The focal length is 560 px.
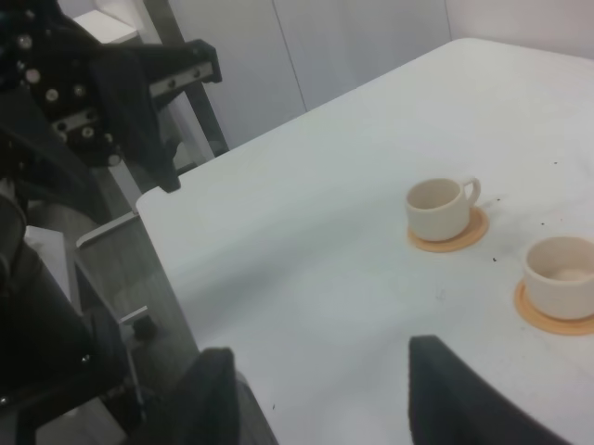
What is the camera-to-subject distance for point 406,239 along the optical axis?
0.548 m

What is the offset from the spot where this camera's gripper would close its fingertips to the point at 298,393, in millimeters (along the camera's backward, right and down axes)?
(-314, -3, 101)

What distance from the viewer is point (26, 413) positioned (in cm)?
46.0

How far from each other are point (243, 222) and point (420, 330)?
0.943 feet

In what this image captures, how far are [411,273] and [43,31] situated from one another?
34.5cm

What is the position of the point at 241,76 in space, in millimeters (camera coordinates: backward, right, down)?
(-1532, -155, -397)

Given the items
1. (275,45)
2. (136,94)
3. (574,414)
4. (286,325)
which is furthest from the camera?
(275,45)

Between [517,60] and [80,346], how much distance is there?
26.83 inches

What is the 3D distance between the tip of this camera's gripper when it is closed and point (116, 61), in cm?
23.7

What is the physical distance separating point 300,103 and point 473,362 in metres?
1.085

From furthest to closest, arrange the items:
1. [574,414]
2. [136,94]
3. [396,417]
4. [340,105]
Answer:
[340,105] → [396,417] → [136,94] → [574,414]

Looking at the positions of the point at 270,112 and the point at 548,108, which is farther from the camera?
the point at 270,112

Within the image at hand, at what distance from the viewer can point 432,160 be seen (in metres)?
0.657

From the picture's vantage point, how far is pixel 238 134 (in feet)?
5.625

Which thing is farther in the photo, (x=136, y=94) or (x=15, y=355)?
(x=15, y=355)

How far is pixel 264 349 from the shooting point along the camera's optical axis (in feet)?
1.587

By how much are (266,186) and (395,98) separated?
252mm

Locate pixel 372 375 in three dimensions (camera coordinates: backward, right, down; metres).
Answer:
(-0.427, 0.055, 0.114)

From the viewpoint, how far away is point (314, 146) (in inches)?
30.87

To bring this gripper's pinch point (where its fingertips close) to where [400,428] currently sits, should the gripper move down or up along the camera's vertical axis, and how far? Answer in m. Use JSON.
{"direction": "down", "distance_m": 0.109}

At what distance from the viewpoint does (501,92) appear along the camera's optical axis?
2.448 ft

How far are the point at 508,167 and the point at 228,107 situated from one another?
1186 millimetres

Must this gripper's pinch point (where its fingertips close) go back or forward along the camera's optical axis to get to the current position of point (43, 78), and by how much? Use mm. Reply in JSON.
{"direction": "forward", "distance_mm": 179}

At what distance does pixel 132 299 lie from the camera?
216.2cm

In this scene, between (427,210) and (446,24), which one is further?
(446,24)

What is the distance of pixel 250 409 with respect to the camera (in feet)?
1.428

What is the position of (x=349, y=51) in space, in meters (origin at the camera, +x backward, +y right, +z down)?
(-1.180, 0.104, -0.358)
